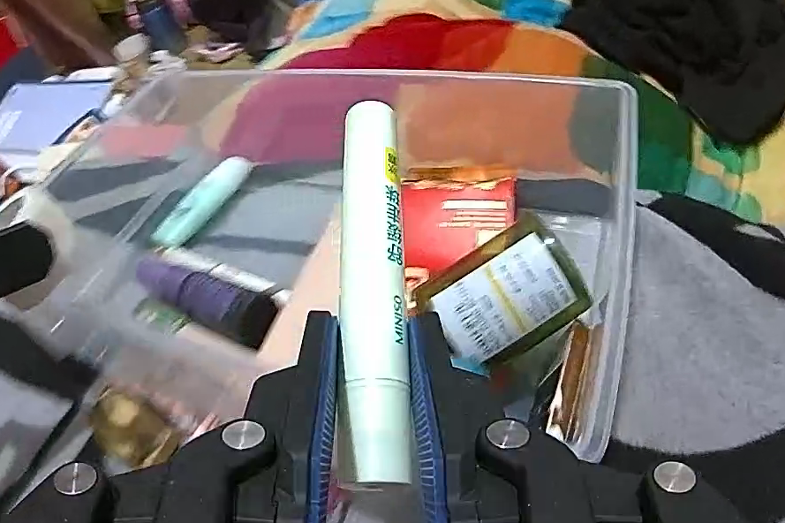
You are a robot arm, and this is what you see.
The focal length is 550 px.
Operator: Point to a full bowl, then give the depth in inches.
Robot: not in frame
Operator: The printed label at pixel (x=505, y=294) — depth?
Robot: 6.6 inches
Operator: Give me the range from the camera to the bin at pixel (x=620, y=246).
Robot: 5.6 inches
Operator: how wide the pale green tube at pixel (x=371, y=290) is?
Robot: 0.6 inches
